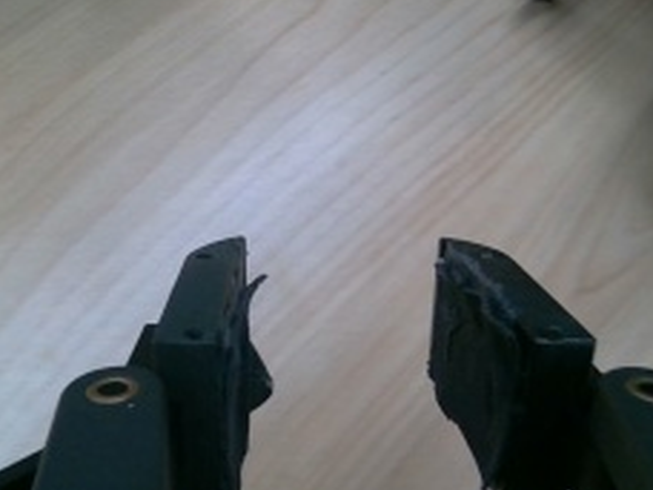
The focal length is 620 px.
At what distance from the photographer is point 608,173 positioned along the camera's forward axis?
224 mm

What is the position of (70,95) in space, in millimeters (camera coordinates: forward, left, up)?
(187, 78, 45)

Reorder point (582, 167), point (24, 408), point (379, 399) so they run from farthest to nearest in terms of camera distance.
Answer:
1. point (582, 167)
2. point (379, 399)
3. point (24, 408)

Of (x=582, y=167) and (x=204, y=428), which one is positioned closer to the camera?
(x=204, y=428)

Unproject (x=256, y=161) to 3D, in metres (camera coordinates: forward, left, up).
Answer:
(0.193, 0.022, 0.026)

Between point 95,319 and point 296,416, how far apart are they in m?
0.061

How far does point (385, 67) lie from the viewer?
0.719ft

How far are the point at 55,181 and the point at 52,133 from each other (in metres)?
0.016

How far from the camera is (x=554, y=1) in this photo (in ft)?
0.822

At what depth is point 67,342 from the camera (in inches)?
6.30

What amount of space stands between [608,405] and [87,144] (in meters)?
0.159

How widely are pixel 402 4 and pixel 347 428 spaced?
0.500 ft

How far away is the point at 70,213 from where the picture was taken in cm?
17.4

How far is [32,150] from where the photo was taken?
17.8cm

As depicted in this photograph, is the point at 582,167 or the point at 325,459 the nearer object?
the point at 325,459

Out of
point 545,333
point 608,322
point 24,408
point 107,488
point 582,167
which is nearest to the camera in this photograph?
point 107,488

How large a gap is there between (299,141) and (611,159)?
11.1 centimetres

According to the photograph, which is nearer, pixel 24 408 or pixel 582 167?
pixel 24 408

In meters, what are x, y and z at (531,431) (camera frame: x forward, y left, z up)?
(0.079, -0.026, -0.023)

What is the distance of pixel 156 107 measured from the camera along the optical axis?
7.57 inches

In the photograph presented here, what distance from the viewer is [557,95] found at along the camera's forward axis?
232 millimetres

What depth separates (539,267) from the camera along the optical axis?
0.663ft

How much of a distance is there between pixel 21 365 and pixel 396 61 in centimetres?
15.5
